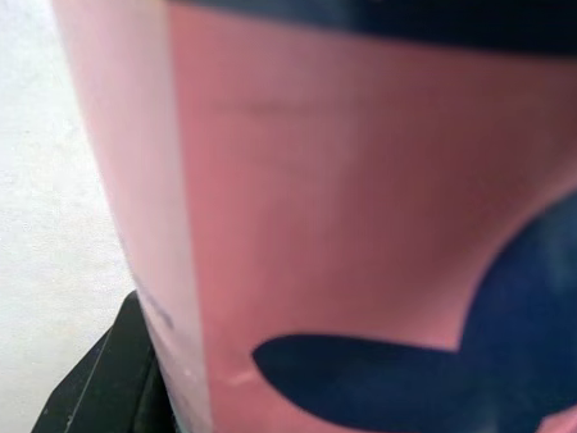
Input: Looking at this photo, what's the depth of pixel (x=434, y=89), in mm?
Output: The depth is 42 millimetres.
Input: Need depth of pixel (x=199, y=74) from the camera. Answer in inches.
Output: Pixel (x=199, y=74) sits about 1.8 inches away.
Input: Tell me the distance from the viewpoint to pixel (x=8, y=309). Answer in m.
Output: Estimated at 0.113 metres.
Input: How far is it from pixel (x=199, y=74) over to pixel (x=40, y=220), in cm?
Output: 9.4 centimetres or so.
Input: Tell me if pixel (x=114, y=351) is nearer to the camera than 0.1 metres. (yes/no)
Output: Yes.
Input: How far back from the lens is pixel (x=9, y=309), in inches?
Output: Around 4.4 inches.
